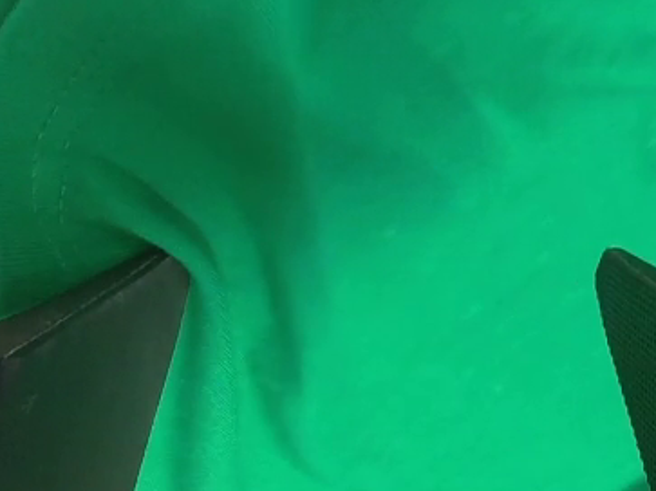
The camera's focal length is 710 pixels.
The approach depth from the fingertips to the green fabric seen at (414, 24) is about 2.5 cm.
